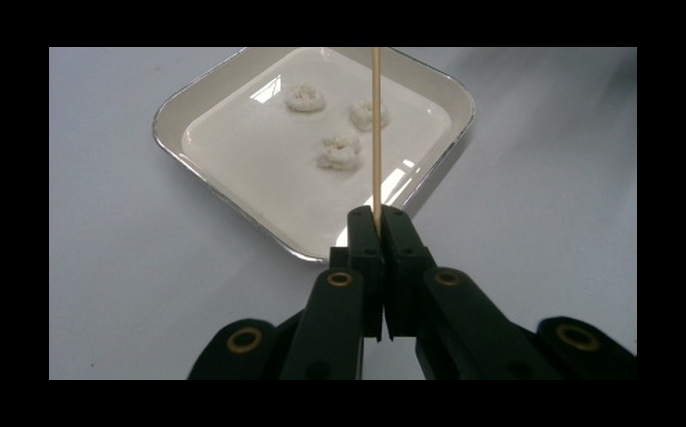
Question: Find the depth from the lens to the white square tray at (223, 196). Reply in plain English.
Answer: The range from the camera to the white square tray at (223, 196) is 14.8 centimetres.

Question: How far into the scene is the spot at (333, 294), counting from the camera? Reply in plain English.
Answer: Seen from the camera, the spot at (333, 294) lies at a depth of 6.3 centimetres.

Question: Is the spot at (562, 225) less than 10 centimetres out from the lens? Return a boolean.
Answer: false

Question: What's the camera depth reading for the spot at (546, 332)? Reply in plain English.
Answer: The camera depth at the spot at (546, 332) is 5.5 centimetres.

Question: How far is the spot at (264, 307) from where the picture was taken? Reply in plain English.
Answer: From the viewpoint of this photo, the spot at (264, 307) is 14.2 centimetres away.

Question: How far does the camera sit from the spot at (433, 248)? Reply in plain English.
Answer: The camera's distance to the spot at (433, 248) comes out to 15.7 centimetres.

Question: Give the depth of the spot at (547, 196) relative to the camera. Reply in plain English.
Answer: The camera's distance to the spot at (547, 196) comes out to 17.3 centimetres.

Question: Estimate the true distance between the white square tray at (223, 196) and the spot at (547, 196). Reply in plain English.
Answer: distance from the white square tray at (223, 196) to the spot at (547, 196) is roughly 17.9 centimetres

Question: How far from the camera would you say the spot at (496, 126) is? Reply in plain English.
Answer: Seen from the camera, the spot at (496, 126) lies at a depth of 19.8 centimetres.

